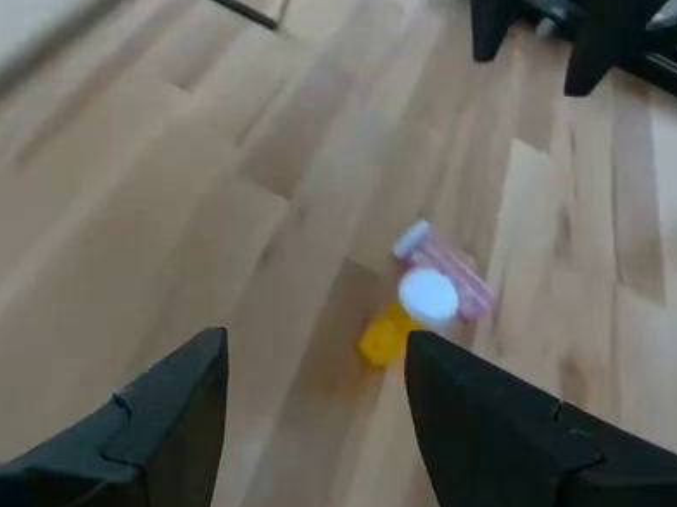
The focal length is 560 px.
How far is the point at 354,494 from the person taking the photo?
257mm

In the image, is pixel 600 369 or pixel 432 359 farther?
pixel 600 369

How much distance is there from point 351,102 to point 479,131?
107 mm

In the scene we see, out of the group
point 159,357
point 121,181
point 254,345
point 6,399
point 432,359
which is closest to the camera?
point 432,359

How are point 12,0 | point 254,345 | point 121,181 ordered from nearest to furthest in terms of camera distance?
point 254,345, point 121,181, point 12,0

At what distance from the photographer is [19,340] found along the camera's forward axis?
0.773 feet

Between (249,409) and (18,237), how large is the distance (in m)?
0.143

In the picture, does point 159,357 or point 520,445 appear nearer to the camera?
point 520,445

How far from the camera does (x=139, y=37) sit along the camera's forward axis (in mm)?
374

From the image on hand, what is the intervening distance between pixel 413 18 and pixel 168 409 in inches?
20.27

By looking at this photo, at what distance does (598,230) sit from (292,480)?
0.306m

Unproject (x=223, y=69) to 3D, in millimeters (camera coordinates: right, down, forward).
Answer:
(-81, -129, 386)

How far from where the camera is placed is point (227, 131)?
0.354m

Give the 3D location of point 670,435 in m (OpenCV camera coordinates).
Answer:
(0.194, 0.107, 0.348)

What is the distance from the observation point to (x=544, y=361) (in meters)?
0.345

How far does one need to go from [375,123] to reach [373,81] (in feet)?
0.154

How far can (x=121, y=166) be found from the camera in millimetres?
308

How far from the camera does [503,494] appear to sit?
2.95 inches

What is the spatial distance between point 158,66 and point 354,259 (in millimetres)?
185

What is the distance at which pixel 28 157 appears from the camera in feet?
0.946

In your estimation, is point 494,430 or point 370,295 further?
point 370,295

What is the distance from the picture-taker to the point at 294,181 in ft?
1.150

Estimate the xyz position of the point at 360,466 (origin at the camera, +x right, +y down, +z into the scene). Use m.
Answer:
(0.010, 0.101, 0.265)
